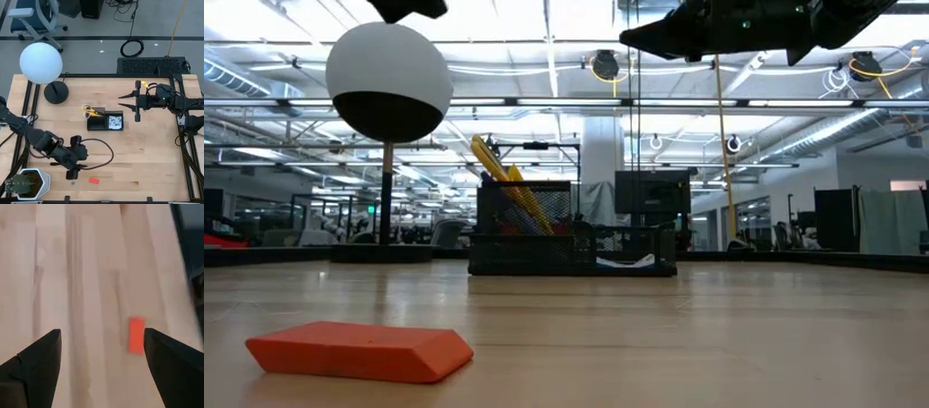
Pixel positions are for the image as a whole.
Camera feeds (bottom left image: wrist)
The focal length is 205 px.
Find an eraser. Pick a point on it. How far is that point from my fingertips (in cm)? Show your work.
Where the fingertips would meet: at (101, 335), depth ~ 11.0 cm
Eraser: at (136, 334), depth ~ 27.1 cm
Ahead = object depth - fingertip depth = 27.1 - 11.0 = 16.1 cm
Right of the fingertips ~ 6.2 cm
Down from the fingertips ~ 2.7 cm
Straight-line distance = sqrt(ahead**2 + right**2 + down**2) = sqrt(16.1**2 + 6.2**2 + 2.7**2) = 17.5 cm
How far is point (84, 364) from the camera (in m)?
0.258
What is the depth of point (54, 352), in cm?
8.9
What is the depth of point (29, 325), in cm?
26.8
